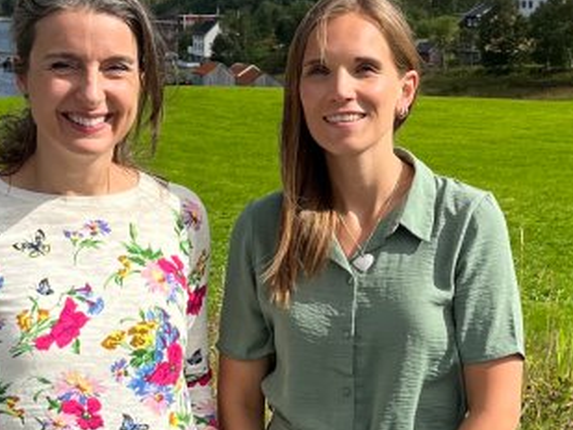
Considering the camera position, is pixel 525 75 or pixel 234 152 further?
pixel 525 75

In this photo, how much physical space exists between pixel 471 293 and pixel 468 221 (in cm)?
14

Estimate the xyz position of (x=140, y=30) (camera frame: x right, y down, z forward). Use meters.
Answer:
(-0.30, -0.37, 2.48)

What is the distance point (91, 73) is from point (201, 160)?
24.8 metres

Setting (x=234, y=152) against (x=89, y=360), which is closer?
(x=89, y=360)

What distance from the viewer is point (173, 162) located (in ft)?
87.1

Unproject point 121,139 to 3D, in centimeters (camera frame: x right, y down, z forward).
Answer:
(-33, -15, 250)

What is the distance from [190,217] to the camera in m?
2.52

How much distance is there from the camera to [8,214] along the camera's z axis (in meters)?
2.33

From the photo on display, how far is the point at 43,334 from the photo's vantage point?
7.44 feet

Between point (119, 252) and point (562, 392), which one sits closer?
point (119, 252)

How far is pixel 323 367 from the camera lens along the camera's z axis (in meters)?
2.39

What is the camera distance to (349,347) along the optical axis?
2376 mm

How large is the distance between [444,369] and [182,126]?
30231 millimetres

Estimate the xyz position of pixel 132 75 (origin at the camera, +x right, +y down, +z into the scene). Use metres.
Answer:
(-0.31, -0.28, 2.46)

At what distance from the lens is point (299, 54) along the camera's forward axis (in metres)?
2.46

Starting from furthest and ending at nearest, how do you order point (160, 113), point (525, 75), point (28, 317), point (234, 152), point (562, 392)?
point (525, 75) > point (234, 152) > point (562, 392) > point (160, 113) > point (28, 317)

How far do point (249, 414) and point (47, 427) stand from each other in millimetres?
455

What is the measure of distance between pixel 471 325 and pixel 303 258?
35 cm

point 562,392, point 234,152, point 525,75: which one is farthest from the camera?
point 525,75

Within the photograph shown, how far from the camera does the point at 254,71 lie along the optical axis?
74947 millimetres

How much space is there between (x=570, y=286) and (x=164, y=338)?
1243 centimetres

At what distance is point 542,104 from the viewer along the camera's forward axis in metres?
38.8
